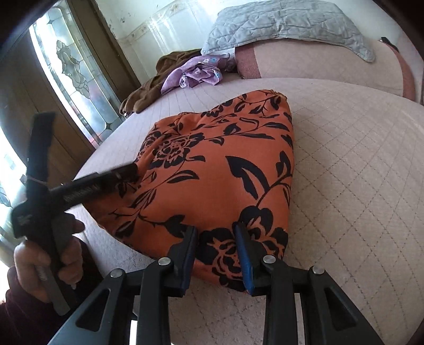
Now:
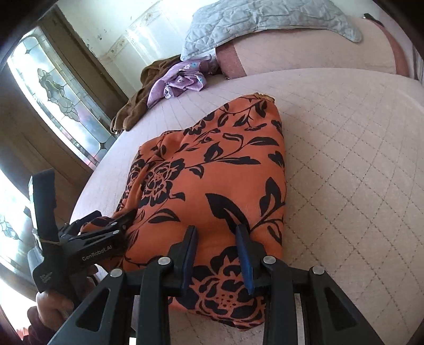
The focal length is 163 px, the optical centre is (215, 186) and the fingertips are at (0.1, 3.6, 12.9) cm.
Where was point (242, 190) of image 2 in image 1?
[260, 155]
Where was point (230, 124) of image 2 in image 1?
[246, 111]
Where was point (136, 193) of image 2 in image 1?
[147, 156]
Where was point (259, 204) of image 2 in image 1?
[276, 166]
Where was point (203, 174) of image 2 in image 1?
[223, 143]
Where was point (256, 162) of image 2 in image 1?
[271, 137]
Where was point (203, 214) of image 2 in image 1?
[221, 173]
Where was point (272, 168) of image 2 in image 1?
[284, 145]
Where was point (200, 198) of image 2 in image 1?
[220, 159]
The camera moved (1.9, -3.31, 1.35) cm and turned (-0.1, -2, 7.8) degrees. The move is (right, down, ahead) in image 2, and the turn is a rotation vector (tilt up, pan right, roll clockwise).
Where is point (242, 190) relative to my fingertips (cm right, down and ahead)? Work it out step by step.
Same point in image 1: (260, 155)
Lens distortion: small
Corrected for the turn = (260, 155) rotated by (0.1, 2, -7.8) degrees = (261, 148)
Parallax in y = 148 - 190 = -42 px
Pixels from centre = 148 - 186 = -38 px
Depth = (focal length * move down - pixels from centre * move ahead) / parallax = (163 * (-3.31) - (-38) * 1.35) / (-42) = (-539.53 - (-51.3)) / (-42) = -488.23 / (-42) = 11.6 cm
Right of the camera = (x - centre x) * depth / focal length = (242 - 215) * 11.6 / 163 = 1.9 cm
Down from the camera = (y - centre y) * depth / focal length = (190 - 186) * 11.6 / 163 = 0.3 cm
From the fingertips = (right, down, depth) - fingertips = (1.9, 0.3, 11.6) - (0.1, 3.6, 12.9) = (1.8, -3.3, -1.3) cm
Would closing now pinch that exact spot? no
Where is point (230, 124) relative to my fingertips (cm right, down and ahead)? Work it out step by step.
Same point in image 1: (246, 111)
Lens distortion: too large to triangulate
Depth by eye ~ 19.8 cm
Right of the camera ~ 1.9 cm
Down from the camera ~ -7.9 cm
From the fingertips = (right, down, depth) - fingertips = (1.9, -7.9, 19.8) - (0.1, 3.6, 12.9) = (1.8, -11.5, 6.9) cm
Would closing now pinch that exact spot? no
